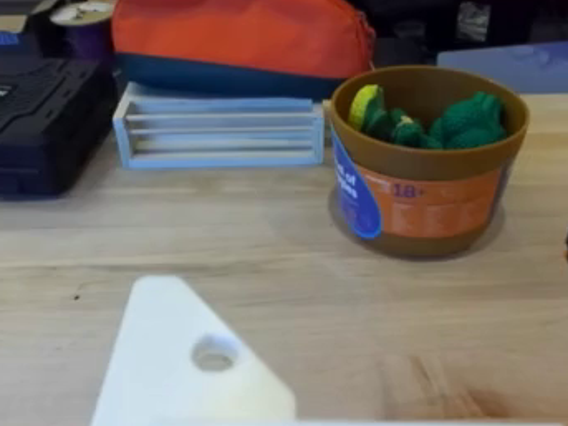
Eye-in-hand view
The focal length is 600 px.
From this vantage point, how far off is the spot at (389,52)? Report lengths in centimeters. The depth is 176.4 centimeters.
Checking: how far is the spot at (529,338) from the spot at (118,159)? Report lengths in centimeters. Just about 38.7 centimeters.
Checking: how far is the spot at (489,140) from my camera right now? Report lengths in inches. Somewhere near 16.7 inches.
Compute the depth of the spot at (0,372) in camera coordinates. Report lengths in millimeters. 372 millimeters, roughly.
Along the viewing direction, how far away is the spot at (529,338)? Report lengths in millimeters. Its depth is about 384 millimeters.
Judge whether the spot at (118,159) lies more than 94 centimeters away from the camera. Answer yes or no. no
